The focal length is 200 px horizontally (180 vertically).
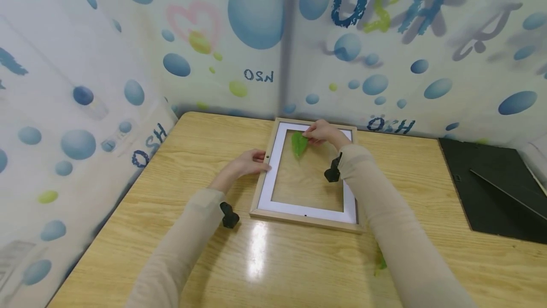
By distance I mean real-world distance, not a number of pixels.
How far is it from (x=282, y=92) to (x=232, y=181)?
0.307 meters

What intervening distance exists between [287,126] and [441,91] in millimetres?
393

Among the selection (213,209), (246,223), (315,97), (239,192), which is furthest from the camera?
(315,97)

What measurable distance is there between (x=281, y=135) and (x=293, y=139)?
3.8cm

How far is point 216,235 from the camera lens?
1.353 ft

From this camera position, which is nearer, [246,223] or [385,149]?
[246,223]

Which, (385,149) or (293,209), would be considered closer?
(293,209)

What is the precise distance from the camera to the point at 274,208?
438 mm

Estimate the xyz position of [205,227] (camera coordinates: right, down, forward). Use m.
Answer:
(-0.115, 0.131, 0.322)

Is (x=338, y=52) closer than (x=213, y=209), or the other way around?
(x=213, y=209)

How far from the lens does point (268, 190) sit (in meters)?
0.466

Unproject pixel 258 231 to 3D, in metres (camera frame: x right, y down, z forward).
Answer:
(-0.041, 0.177, 0.417)

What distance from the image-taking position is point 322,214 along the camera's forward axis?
17.02 inches

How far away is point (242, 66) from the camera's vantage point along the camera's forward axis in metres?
0.510

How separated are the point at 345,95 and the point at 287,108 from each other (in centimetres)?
16.6

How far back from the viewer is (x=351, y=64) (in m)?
0.486

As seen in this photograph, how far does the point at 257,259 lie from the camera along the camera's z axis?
0.384 m

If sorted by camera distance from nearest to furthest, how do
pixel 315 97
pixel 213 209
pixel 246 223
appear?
pixel 213 209, pixel 246 223, pixel 315 97

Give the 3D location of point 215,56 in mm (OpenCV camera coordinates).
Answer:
(-153, -265, 501)

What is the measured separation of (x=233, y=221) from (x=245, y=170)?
0.116 m

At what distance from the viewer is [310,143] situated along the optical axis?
558 mm

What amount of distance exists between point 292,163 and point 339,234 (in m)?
0.214

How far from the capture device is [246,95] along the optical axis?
586mm
